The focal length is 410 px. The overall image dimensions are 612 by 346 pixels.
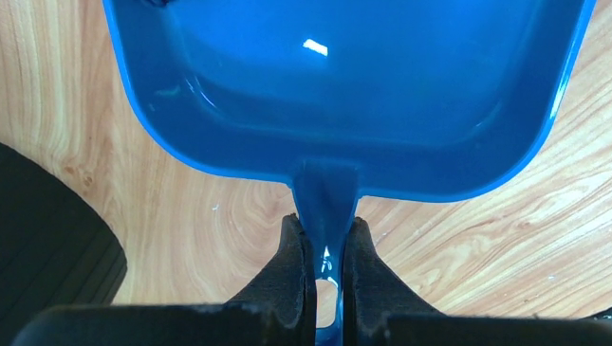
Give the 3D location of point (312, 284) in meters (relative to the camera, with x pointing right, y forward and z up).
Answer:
(0.002, 0.087, -0.024)

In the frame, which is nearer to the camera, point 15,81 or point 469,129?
point 469,129

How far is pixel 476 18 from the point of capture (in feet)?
0.366

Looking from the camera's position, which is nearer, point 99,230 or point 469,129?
point 469,129

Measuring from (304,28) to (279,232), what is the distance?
0.126 metres

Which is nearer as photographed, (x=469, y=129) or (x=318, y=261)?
(x=318, y=261)

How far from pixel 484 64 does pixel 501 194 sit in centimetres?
6.8

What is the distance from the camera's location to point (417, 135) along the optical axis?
0.429ft

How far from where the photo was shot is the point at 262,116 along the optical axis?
0.138 meters

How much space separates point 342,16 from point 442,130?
0.153ft

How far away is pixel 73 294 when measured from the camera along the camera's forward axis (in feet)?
0.790

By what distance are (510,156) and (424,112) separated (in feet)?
0.101

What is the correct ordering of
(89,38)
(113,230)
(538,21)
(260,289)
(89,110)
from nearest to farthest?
1. (260,289)
2. (538,21)
3. (89,38)
4. (89,110)
5. (113,230)

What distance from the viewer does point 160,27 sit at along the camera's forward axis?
0.412 ft

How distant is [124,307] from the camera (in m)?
0.035

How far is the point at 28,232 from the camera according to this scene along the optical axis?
0.223 metres

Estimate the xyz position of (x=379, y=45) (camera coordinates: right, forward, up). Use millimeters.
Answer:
(22, 121, 38)

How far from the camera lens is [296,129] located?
0.137 m

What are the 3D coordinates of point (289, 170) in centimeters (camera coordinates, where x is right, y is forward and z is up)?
(-0.5, 12.4, 0.1)

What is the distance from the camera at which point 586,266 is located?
17.8 cm

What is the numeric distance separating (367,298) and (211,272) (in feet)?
0.705

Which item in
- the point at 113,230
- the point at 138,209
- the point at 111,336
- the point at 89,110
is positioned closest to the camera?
the point at 111,336

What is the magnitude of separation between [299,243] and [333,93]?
1.94 inches
